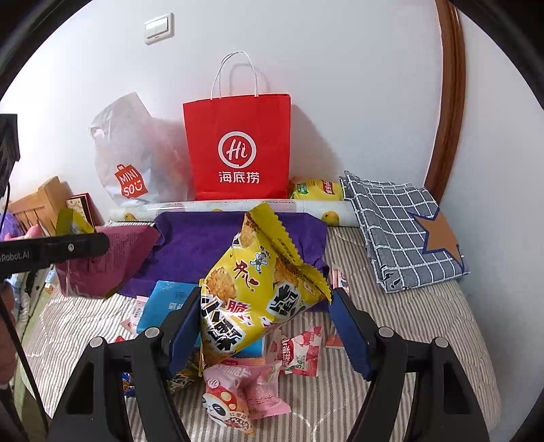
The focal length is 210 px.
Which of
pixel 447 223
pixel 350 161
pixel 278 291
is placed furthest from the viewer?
pixel 350 161

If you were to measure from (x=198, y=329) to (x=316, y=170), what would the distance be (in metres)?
0.533

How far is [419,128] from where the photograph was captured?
1.376 feet

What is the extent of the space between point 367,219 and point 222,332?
0.358 m

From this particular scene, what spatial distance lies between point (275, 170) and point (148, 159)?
0.961ft

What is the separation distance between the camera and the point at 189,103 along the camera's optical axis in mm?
350

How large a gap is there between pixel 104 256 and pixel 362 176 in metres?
0.607

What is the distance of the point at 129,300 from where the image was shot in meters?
0.289

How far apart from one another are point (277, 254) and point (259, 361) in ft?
0.494

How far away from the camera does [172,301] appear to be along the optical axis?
0.748ft

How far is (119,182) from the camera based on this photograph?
43.2 cm

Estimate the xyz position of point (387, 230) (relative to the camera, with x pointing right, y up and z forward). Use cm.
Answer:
(23.8, 1.2, 37.4)

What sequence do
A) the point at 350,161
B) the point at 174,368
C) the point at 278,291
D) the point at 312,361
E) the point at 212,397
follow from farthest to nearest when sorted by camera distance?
the point at 350,161 > the point at 312,361 > the point at 212,397 > the point at 278,291 > the point at 174,368

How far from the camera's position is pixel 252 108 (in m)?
0.355

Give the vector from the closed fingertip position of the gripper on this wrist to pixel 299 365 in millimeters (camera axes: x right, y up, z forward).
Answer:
(33, -109, 72)

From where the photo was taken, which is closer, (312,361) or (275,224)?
(275,224)

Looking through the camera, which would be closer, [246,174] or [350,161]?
[246,174]

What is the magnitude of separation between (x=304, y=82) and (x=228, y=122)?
215 millimetres

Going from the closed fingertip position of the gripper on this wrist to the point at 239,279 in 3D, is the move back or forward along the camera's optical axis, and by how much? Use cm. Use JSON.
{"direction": "back", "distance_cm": 4.1}

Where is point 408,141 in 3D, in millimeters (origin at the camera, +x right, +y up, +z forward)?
(399, 269, 455)

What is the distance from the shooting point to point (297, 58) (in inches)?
13.96

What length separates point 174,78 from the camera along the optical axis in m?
0.382

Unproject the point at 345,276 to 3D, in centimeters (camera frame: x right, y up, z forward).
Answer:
(13.4, -7.1, 34.3)

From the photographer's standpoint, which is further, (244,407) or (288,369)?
(288,369)

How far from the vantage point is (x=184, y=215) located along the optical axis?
17.26 inches

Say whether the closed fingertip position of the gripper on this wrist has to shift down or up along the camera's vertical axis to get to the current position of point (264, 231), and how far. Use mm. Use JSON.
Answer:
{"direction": "up", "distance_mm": 38}

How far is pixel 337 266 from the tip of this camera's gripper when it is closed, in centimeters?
26.6
